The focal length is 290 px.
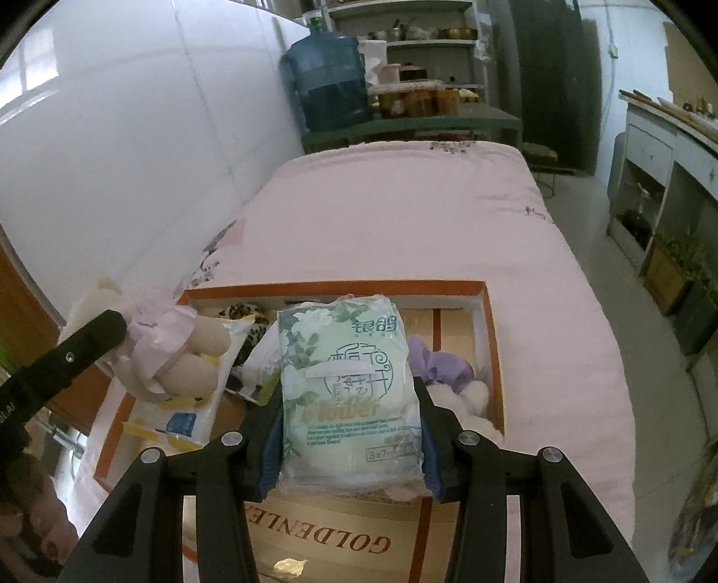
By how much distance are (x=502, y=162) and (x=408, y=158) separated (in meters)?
0.176

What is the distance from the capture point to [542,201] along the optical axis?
0.362 meters

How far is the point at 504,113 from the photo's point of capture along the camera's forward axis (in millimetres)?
854

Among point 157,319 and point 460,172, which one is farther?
point 460,172

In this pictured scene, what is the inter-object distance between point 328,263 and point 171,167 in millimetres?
332

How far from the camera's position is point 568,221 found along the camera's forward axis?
46.13 inches

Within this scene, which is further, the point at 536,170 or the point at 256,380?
the point at 536,170

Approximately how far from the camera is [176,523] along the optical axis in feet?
0.151

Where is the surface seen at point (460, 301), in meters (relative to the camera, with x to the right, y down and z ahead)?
(0.080, 0.007, 0.217)

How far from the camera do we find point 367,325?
0.110 meters

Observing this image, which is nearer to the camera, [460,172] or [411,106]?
[460,172]

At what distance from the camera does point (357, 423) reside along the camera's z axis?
0.283ft

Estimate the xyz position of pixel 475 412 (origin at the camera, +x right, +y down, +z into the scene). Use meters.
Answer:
(0.060, 0.061, 0.128)

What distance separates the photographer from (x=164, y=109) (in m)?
0.324

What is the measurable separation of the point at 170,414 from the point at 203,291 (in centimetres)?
16.3

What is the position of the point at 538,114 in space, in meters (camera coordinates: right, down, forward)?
(1.195, -1.205, 1.359)

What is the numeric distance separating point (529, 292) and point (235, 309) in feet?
0.894

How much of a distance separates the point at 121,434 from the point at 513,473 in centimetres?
29.0

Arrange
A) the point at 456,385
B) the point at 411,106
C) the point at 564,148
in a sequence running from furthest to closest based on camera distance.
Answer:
1. the point at 564,148
2. the point at 411,106
3. the point at 456,385

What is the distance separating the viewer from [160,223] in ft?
1.152

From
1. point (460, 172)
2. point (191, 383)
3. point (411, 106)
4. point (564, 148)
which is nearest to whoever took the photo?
point (191, 383)

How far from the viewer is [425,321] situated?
0.732 feet

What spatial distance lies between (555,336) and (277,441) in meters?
0.218
